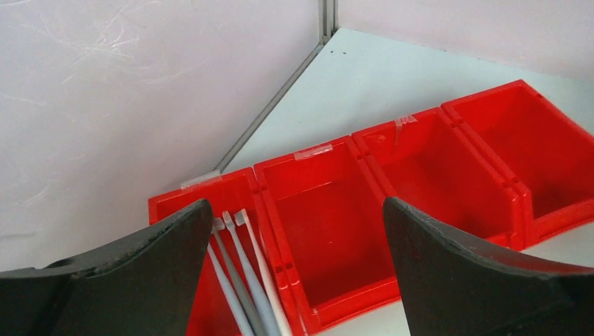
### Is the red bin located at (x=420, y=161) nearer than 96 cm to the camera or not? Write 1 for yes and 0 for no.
1

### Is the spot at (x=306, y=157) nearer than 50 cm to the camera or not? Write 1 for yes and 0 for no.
1

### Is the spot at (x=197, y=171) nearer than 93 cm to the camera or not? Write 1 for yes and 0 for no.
1

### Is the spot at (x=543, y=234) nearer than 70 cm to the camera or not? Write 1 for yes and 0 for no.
1

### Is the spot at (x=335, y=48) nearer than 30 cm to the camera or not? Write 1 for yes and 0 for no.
0

